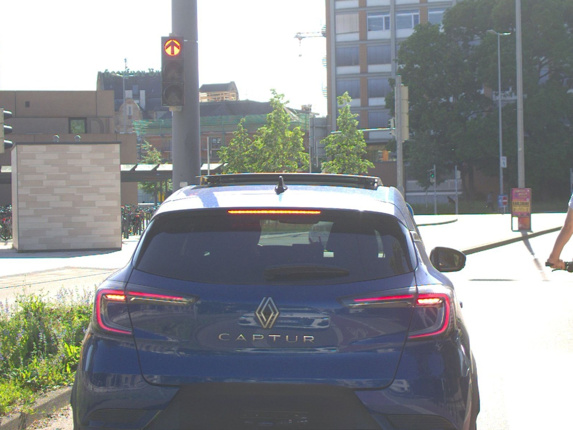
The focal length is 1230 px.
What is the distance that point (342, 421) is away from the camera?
4.92 meters

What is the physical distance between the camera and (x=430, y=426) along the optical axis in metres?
4.95

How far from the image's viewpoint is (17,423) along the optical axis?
7.53 metres

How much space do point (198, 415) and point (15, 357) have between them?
4331 millimetres

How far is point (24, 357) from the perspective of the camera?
9265mm

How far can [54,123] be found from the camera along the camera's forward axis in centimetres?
6943

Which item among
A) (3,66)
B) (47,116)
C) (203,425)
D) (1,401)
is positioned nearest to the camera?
(203,425)

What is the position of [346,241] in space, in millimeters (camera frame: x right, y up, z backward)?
(260, -114, -5283)

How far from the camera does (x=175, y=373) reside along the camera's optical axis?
16.4 feet

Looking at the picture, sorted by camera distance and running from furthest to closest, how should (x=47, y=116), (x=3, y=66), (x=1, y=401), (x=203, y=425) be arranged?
1. (x=47, y=116)
2. (x=3, y=66)
3. (x=1, y=401)
4. (x=203, y=425)

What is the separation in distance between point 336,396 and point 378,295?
0.44m

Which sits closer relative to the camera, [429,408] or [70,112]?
[429,408]

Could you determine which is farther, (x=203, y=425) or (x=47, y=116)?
(x=47, y=116)

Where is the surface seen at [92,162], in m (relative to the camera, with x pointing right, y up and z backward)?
(-5.14, 1.37, -32.39)

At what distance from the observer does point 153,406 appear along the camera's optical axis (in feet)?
16.3

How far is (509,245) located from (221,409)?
85.9ft

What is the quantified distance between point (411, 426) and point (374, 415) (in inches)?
6.6

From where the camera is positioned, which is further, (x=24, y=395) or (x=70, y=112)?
(x=70, y=112)

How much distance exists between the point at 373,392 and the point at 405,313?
347 mm

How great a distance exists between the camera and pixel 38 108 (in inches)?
2722

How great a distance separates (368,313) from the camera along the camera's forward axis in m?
5.02

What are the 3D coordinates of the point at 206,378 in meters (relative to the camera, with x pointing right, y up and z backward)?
(-0.32, -0.66, -4.94)

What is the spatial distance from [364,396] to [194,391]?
2.25 feet
